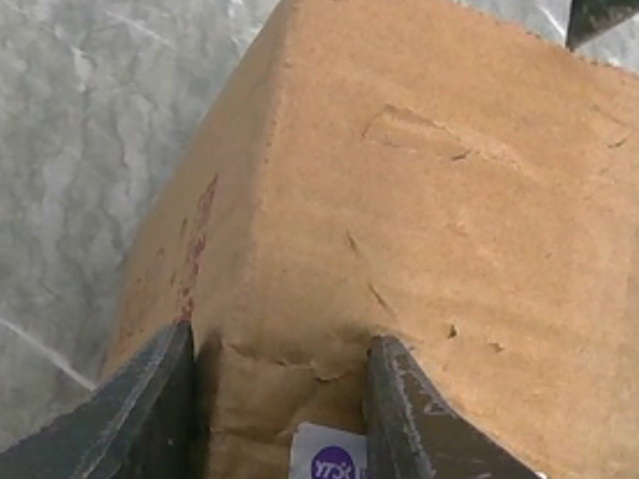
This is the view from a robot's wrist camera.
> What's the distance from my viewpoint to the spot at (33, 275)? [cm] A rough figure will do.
31 cm
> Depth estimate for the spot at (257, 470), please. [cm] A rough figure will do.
9 cm
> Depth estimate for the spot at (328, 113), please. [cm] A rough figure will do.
16 cm
